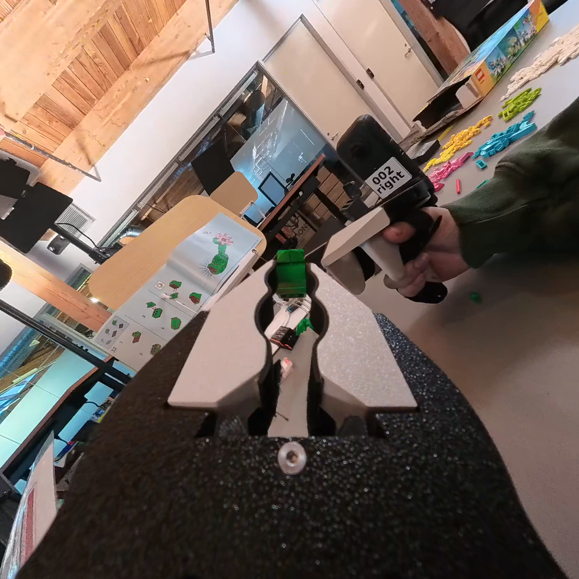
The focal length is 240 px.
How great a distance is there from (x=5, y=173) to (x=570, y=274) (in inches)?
35.11

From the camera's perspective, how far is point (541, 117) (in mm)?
347

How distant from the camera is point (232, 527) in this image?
4.1 centimetres

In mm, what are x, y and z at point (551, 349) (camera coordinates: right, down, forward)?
(175, 40, 163)

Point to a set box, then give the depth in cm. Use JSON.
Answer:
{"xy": [488, 62], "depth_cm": 55.7}

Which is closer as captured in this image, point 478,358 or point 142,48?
point 478,358

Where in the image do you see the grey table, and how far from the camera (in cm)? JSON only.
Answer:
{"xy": [470, 360], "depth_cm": 19.9}

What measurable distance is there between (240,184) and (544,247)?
1769mm

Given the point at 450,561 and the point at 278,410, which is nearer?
the point at 450,561

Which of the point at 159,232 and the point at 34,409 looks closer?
the point at 159,232

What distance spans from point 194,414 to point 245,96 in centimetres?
468.7

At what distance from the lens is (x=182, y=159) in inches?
143.99

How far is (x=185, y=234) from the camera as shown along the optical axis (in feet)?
1.829

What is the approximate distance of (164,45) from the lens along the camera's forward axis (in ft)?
10.509

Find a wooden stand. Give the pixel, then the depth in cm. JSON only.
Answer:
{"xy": [150, 247], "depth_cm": 52.3}

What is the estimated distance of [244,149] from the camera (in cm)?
377.5

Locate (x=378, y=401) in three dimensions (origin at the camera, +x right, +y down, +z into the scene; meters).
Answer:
(0.023, 0.030, 0.064)

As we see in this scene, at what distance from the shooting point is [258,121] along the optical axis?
147.71 inches

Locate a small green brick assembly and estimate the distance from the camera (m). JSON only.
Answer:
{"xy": [291, 277], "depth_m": 0.137}

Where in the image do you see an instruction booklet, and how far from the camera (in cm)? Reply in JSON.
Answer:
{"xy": [175, 297], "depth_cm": 48.9}

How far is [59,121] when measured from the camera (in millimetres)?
2926

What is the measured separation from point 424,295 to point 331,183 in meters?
4.312
